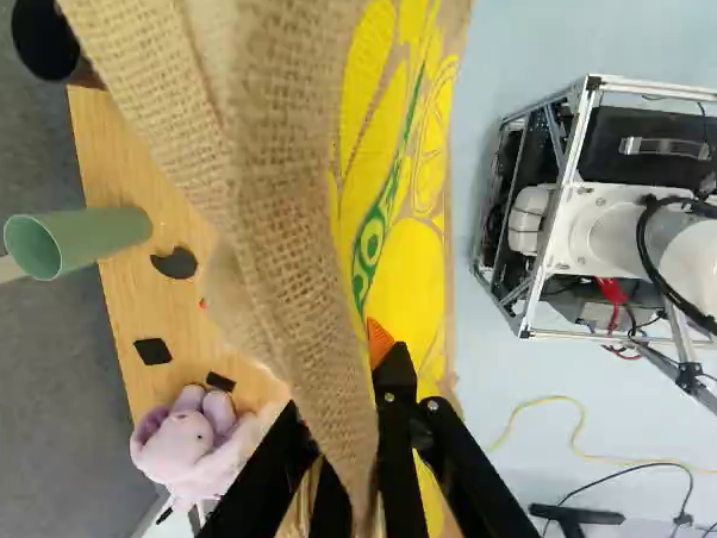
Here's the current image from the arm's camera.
please estimate depth for the surface at (642, 195)
a) 0.25 m
b) 0.12 m
c) 0.53 m

c

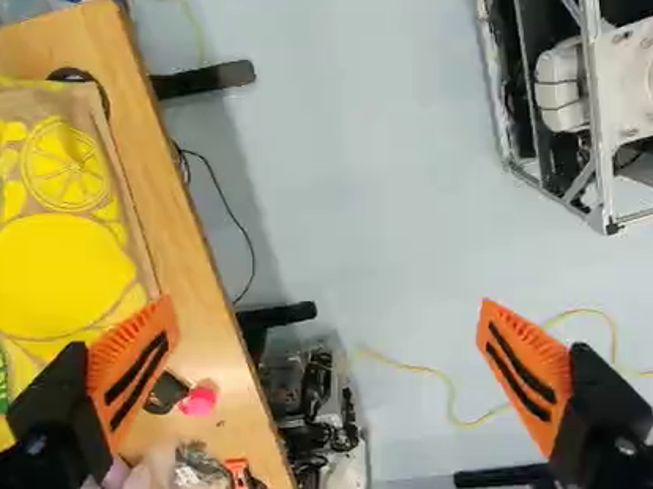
please estimate depth for the surface at (343, 347)
a) 2.42 m
b) 1.53 m

b

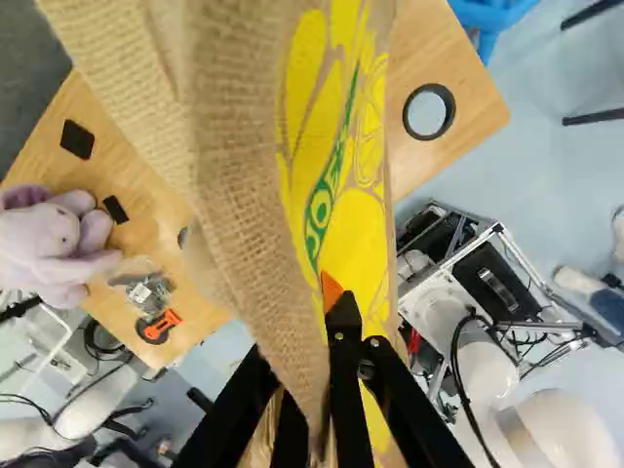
please estimate depth for the surface at (177, 352)
a) 0.64 m
b) 0.38 m

a

